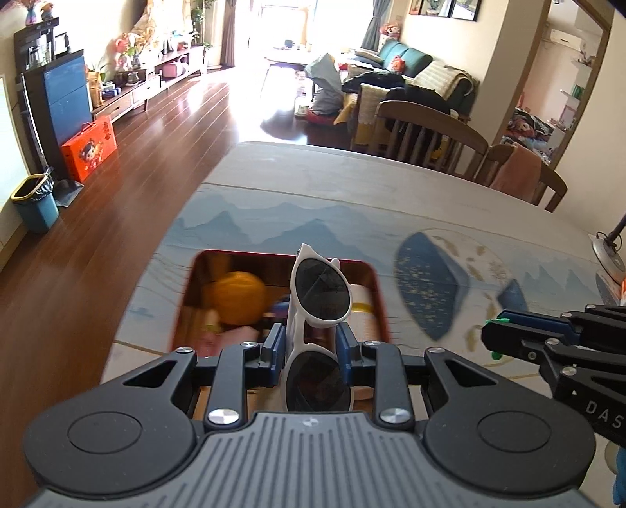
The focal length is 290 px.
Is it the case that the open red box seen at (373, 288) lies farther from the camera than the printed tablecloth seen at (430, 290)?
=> no
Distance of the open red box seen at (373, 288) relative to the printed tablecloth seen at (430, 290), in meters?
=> Around 0.129 meters.
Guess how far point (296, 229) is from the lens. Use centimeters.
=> 41.0 centimeters from the camera.
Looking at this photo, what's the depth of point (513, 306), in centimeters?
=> I'd say 37.2 centimeters.
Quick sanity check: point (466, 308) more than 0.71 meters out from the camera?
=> no
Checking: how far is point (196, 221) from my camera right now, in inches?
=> Point (196, 221) sits about 15.5 inches away.
